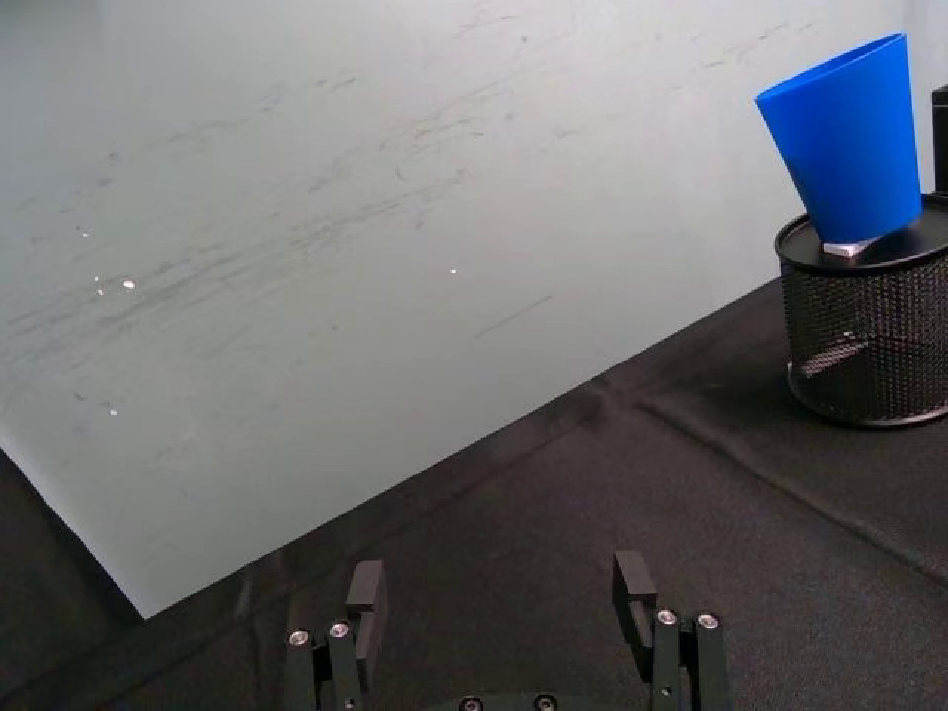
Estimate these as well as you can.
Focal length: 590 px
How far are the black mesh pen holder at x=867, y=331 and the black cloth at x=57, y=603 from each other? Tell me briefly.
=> Close to 708 mm.
